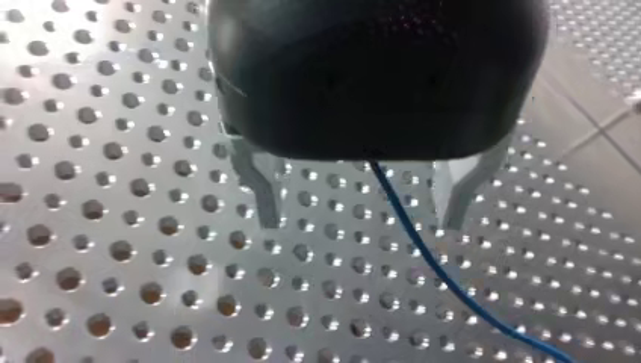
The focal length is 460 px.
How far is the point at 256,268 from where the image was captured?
19.1 cm

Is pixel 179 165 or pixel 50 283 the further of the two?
pixel 179 165

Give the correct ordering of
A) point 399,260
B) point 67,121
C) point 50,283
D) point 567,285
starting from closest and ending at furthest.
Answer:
1. point 50,283
2. point 67,121
3. point 399,260
4. point 567,285

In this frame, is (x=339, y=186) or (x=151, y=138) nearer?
(x=151, y=138)

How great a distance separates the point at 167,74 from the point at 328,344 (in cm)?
14.5

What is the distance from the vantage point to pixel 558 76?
352mm

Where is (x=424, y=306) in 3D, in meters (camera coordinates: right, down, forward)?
(0.045, 0.051, 0.212)

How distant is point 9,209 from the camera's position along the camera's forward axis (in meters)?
0.17

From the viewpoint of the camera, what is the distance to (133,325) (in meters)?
0.17

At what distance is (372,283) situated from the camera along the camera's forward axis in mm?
208

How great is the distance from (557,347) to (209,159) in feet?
0.63

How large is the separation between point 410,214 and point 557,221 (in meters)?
0.10

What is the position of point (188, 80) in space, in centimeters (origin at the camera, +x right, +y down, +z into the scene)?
(-6.7, -5.6, 22.3)

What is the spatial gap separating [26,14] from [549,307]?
0.951 feet

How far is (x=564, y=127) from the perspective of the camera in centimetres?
32.3

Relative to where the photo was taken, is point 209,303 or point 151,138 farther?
point 151,138

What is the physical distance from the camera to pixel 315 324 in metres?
0.19

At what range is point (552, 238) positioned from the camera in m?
0.27

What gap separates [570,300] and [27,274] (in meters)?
0.25

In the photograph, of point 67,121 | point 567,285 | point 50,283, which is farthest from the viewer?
point 567,285

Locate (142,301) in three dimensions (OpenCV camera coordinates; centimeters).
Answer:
(-6.7, 3.9, 16.9)

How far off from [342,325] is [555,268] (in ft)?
0.44

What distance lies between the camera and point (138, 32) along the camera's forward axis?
226 mm
